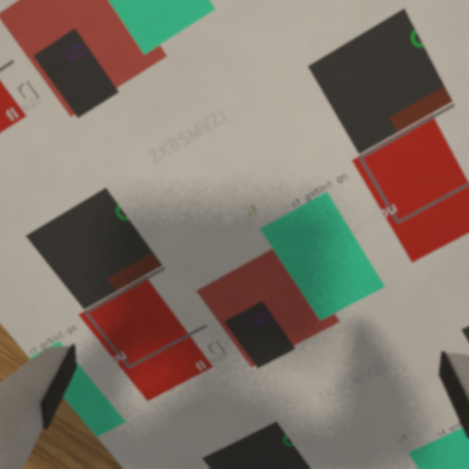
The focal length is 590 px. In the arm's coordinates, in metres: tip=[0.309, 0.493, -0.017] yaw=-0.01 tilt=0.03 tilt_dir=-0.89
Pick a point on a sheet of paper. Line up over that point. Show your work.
Sheet of paper: at (287, 150)
Spot straight below the gripper: (255, 209)
Error right in the picture ≈ 0.009 m
Error up in the picture ≈ 0.019 m
Picture right, in the arm's axes = (cos(yaw), sin(yaw)) = (cos(-0.01), sin(-0.01)) = (1.000, -0.010)
Picture up, in the arm's axes = (-sin(yaw), cos(yaw)) = (0.010, 1.000)
Move = error right * picture right + error up * picture up = 0.009 * (1.000, -0.010) + 0.019 * (0.010, 1.000) = (0.009, 0.019) m
Goal = tip + move = (0.309, 0.493) + (0.009, 0.019) = (0.318, 0.512) m
Length of the move = sqrt(0.009^2 + 0.019^2) = 0.021 m
Lined up before the move (within 0.02 m)? 0.021 >= 0.02, so no
